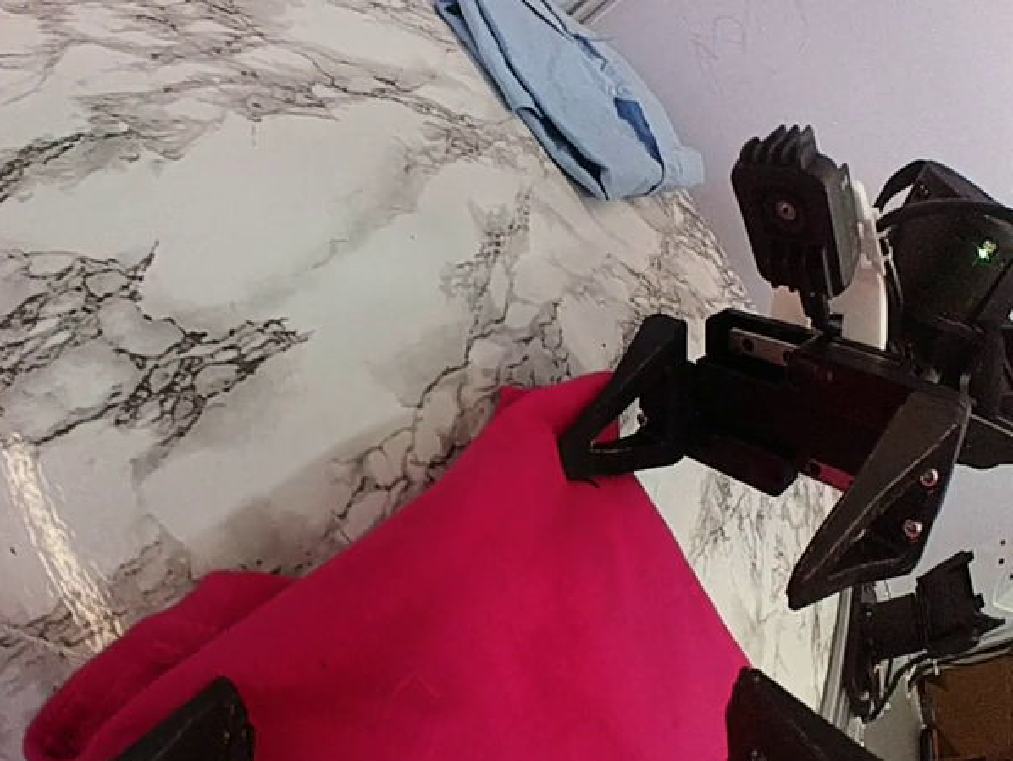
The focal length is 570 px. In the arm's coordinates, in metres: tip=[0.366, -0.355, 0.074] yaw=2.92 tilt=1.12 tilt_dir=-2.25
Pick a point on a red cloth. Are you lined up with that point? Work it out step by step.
Red cloth: at (522, 651)
Spot straight below the gripper: (365, 712)
Error right in the image ≈ 0.052 m
Error up in the image ≈ 0.019 m
Image right, in the arm's axes = (cos(yaw), sin(yaw)) = (cos(2.92), sin(2.92)) = (-0.976, 0.220)
Image up, in the arm's axes = (-sin(yaw), cos(yaw)) = (-0.220, -0.976)
Move = error right · image right + error up · image up = 0.052 · (-0.976, 0.220) + 0.019 · (-0.220, -0.976) = (-0.055, -0.007) m
New position = tip + move = (0.366, -0.355) + (-0.055, -0.007) = (0.311, -0.362) m
Length of the move = √((-0.055)² + (-0.007)²) = 0.055 m
Lined up (within 0.02 m)? 0.055 ≥ 0.02, so no
